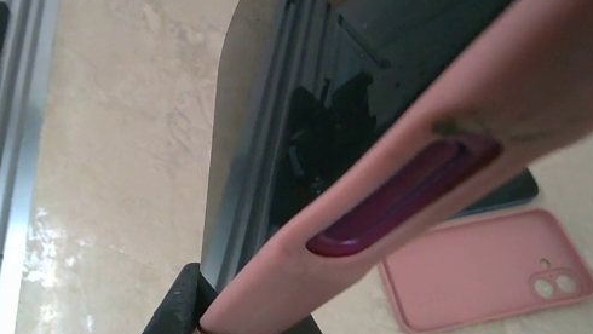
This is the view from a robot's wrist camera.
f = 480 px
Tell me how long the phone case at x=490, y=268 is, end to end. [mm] roughly 154 millimetres
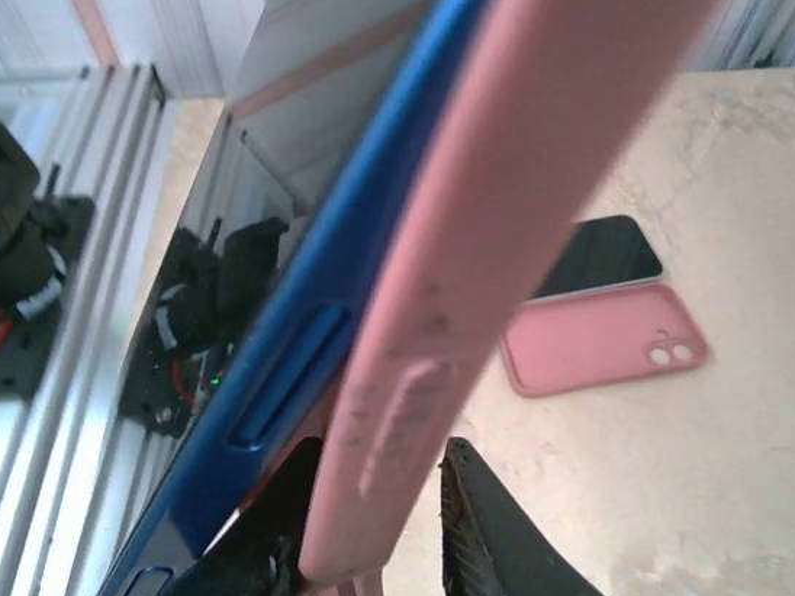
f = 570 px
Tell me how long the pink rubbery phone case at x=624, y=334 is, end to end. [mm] roughly 153 millimetres
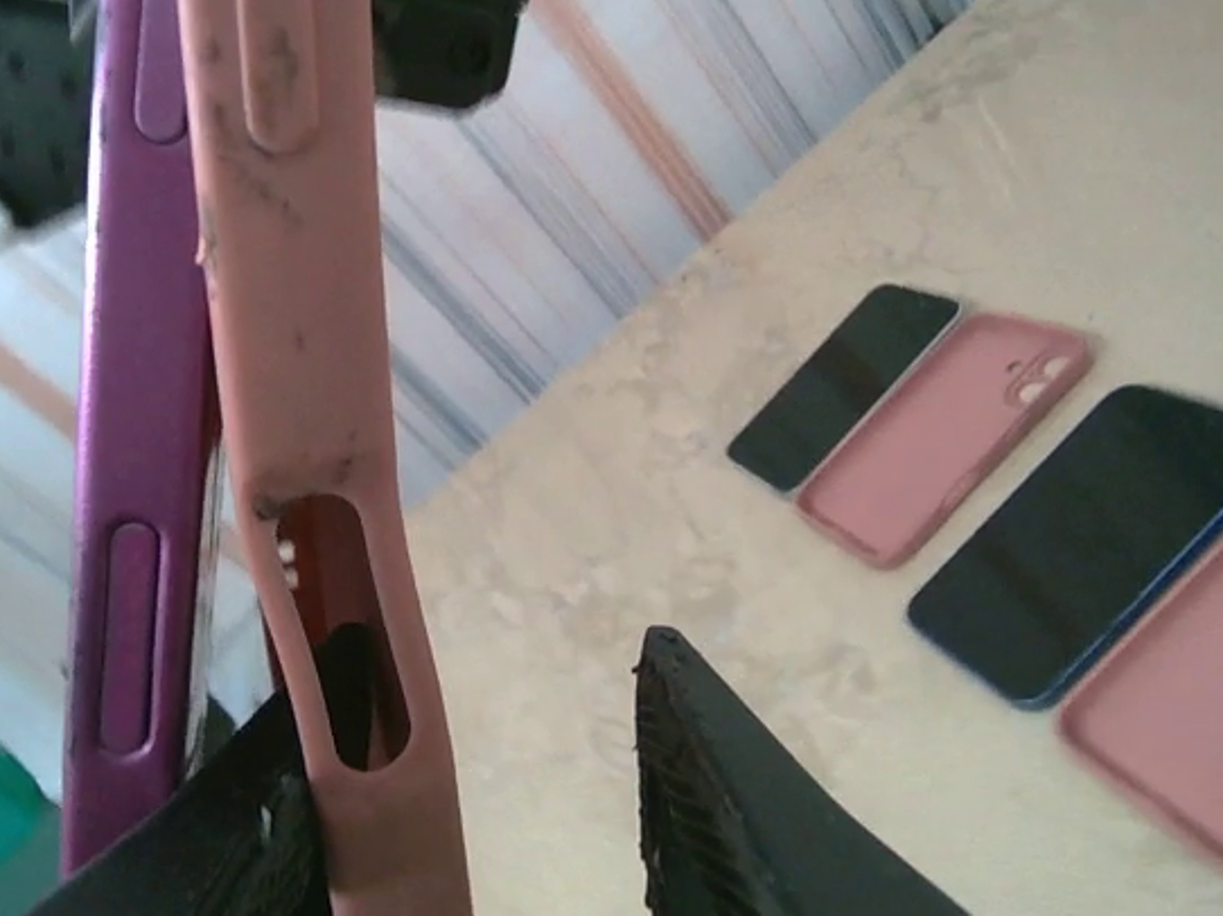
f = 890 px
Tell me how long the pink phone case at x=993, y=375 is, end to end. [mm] roughly 153 millimetres
